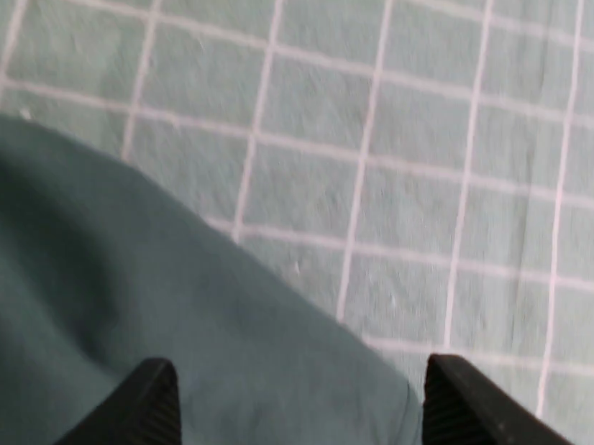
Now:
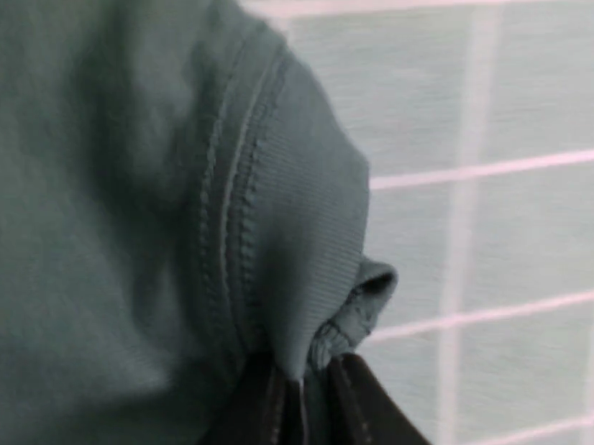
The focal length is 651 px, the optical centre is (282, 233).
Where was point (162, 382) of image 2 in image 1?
out of view
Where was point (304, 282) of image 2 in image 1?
out of view
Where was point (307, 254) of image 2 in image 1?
out of view
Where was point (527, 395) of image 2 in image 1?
out of view
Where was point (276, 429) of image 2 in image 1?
on the gripper
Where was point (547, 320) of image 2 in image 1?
out of view
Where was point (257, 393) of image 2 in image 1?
on the gripper
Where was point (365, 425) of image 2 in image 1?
on the gripper
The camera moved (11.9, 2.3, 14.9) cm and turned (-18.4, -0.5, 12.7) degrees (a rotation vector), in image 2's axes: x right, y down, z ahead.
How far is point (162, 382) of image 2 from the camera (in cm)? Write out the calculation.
In image 1: out of view, so can't triangulate
Depth by eye ~ 11.8 cm
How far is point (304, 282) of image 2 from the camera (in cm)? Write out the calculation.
In image 1: out of view, so can't triangulate
Depth by eye ~ 10.6 cm
